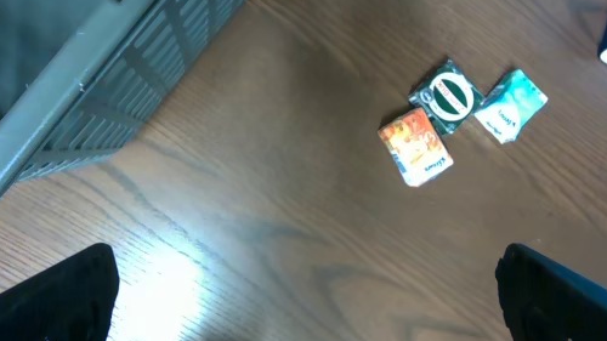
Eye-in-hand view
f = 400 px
- If the photo were mistakenly rotated 180 degrees and then flipped top-to-bottom, which side of centre would the packet at (444, 95) be on, left or right?
- left
- If one arm comes in from the left edge of the photo and another from the right, which arm is farther from the packet at (444, 95), right or left?
- left
- If this photo were printed on thin paper, held up to a light and viewed from the back, on which side would the package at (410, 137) be: right or left?
- left
